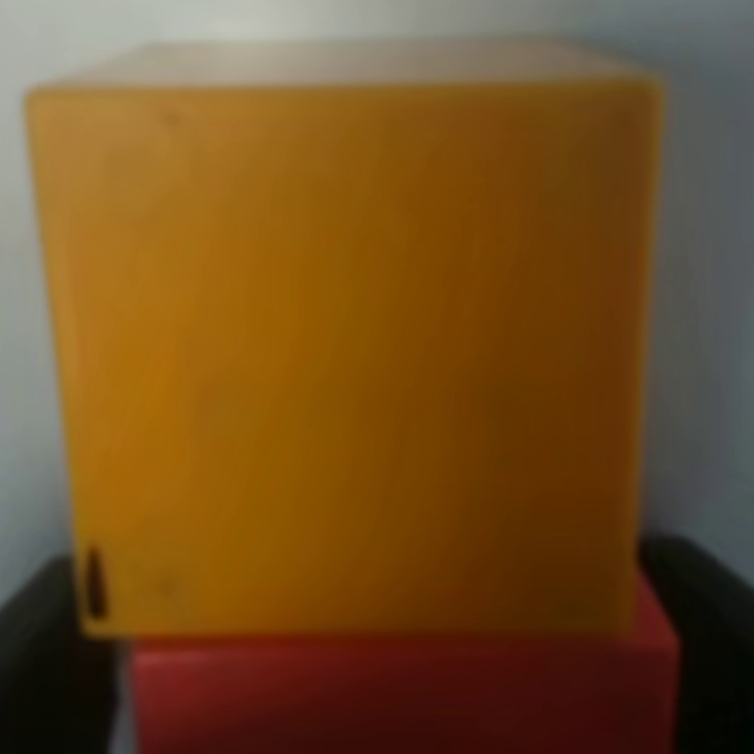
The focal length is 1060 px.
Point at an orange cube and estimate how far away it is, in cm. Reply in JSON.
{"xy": [346, 346], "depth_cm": 8.2}
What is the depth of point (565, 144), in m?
0.077
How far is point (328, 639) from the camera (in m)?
0.090
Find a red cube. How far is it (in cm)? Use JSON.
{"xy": [399, 684], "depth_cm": 9.1}
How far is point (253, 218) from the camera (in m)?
0.079
